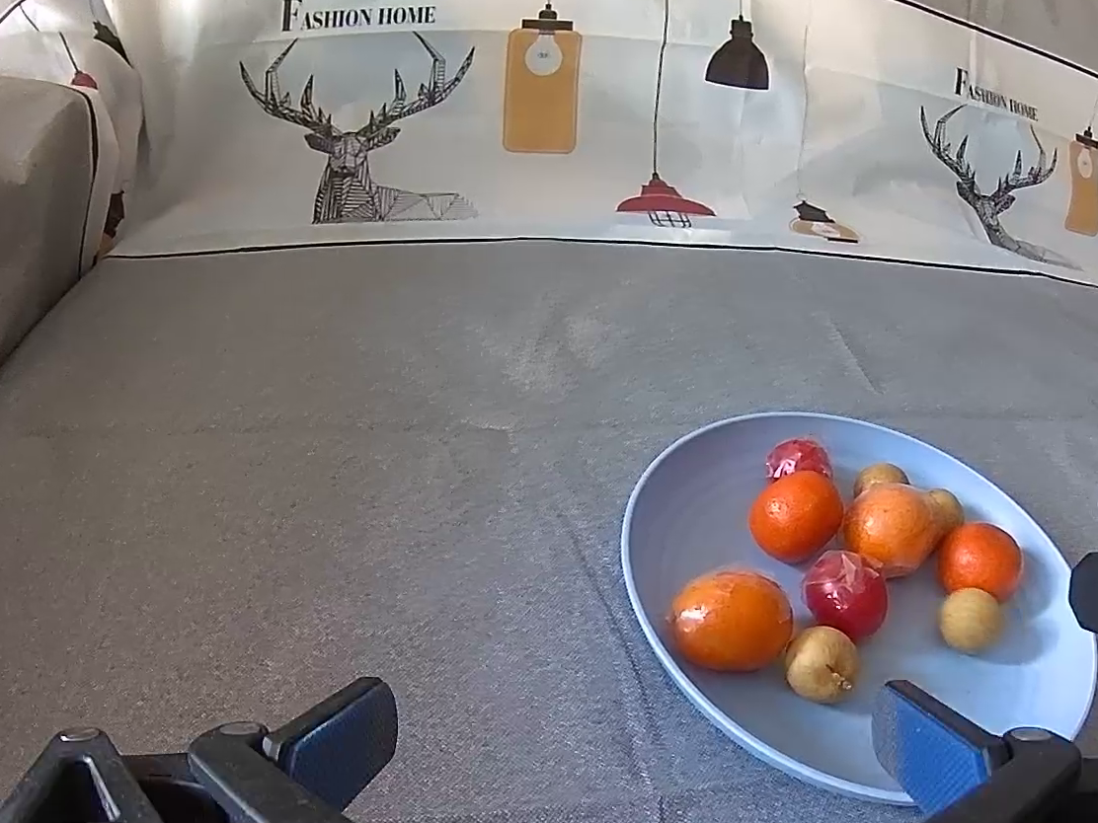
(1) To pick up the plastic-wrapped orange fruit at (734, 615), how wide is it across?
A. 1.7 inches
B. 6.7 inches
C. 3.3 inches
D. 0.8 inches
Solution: A
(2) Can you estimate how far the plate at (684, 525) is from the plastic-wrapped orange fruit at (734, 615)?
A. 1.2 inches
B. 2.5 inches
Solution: B
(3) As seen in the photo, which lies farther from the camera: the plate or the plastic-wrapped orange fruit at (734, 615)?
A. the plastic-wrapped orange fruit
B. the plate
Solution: B
